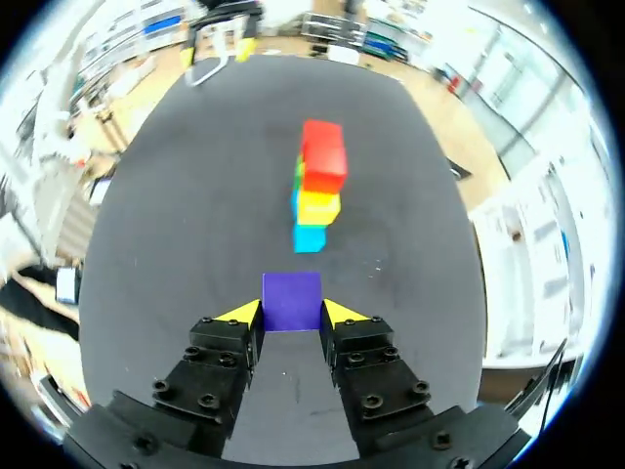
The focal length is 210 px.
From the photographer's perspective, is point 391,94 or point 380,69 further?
point 380,69

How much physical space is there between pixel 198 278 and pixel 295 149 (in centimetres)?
22.7

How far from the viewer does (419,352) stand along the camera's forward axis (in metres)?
0.202

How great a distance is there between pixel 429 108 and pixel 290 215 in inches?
103.44

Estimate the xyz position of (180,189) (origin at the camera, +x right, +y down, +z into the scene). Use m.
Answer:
(-0.169, -0.055, 0.254)

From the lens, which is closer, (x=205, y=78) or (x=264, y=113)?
(x=264, y=113)

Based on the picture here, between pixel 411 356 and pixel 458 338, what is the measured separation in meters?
0.098

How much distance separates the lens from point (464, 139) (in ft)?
5.612

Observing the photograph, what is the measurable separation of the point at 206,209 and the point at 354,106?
35.5 cm

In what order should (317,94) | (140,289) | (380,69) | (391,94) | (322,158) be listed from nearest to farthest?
(322,158)
(140,289)
(317,94)
(391,94)
(380,69)

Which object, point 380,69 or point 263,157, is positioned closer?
point 263,157

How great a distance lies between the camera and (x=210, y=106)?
1.081 ft

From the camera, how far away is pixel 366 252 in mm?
249

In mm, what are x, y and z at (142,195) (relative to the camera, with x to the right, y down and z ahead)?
(-238, -48, 243)

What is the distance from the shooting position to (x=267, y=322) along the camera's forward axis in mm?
100

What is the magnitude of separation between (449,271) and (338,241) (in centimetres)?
19.0

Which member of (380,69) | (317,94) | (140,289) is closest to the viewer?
(140,289)

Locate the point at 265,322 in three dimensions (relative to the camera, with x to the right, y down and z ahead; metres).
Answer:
(-0.018, 0.050, 0.100)

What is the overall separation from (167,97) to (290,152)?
1.189ft

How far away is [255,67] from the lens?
0.410 meters

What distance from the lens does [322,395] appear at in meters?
0.175

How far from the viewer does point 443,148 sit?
5.068 feet

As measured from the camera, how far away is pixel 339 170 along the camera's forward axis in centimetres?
14.3
